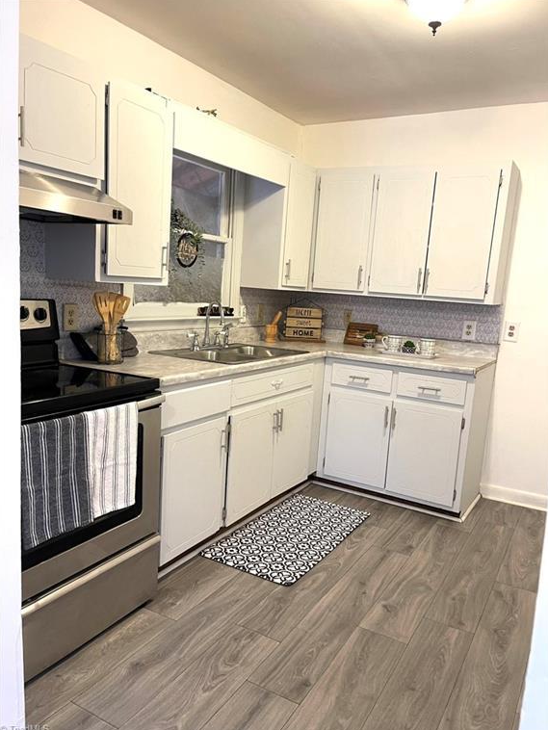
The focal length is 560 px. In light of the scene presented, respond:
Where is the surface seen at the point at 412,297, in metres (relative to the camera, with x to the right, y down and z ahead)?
(0.89, -0.44, 3.56)

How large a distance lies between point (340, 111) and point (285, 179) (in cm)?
73

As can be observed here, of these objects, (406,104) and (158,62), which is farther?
(406,104)

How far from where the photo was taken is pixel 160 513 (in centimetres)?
230

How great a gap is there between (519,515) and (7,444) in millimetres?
3306

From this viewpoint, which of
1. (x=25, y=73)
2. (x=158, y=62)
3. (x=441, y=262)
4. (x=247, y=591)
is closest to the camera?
(x=25, y=73)

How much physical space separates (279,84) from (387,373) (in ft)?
6.02

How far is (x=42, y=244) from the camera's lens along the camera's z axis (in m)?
2.34

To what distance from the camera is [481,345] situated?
12.0ft

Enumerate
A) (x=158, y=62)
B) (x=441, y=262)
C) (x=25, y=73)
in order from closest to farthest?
1. (x=25, y=73)
2. (x=158, y=62)
3. (x=441, y=262)

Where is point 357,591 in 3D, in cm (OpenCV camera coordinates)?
(37, 100, 245)

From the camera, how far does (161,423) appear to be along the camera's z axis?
7.28ft

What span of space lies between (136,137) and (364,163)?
2065mm

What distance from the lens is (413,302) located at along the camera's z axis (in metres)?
3.88

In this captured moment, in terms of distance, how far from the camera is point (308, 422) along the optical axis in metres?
3.48

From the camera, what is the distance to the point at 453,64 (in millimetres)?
2849

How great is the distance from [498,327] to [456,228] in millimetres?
714

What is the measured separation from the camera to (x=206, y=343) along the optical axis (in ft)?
11.1

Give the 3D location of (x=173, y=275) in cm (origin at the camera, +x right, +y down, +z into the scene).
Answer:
(-57, -51, 316)

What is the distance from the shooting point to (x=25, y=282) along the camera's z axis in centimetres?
229

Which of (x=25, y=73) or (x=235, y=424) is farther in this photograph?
(x=235, y=424)

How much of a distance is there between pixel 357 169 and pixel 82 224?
2.05 m

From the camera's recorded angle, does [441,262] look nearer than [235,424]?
No
